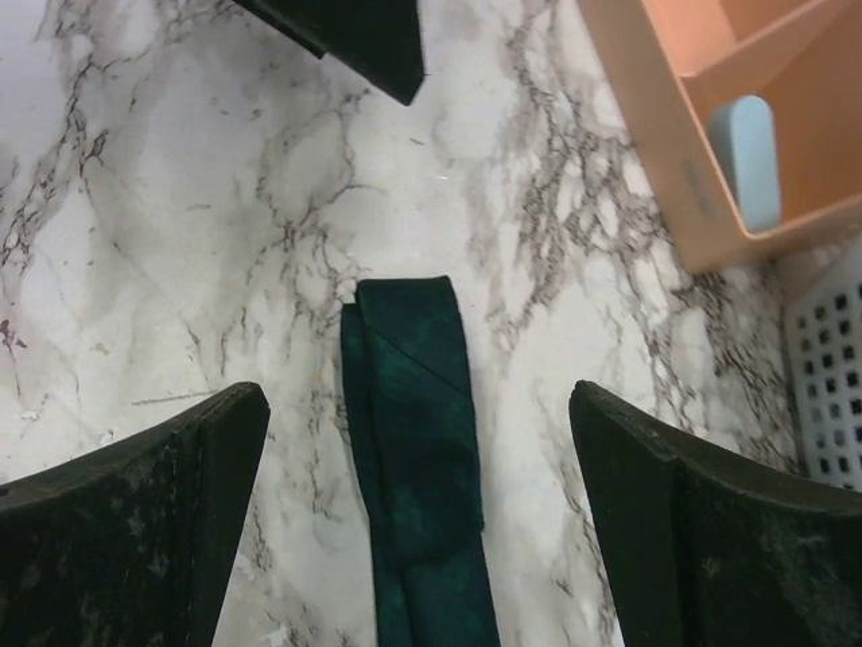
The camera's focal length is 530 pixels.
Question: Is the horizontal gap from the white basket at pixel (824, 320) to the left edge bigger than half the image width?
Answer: Yes

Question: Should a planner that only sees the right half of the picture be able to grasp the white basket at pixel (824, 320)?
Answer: Yes

